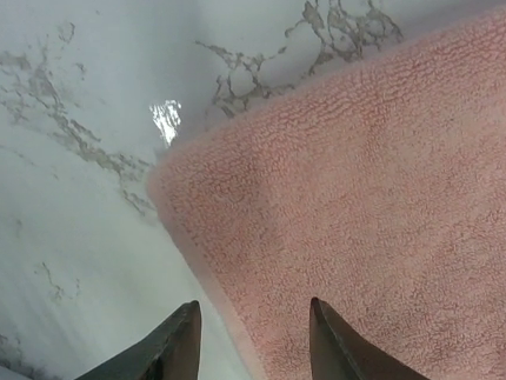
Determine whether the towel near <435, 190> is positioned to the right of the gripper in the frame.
yes
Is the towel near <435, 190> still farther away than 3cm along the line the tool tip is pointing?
yes
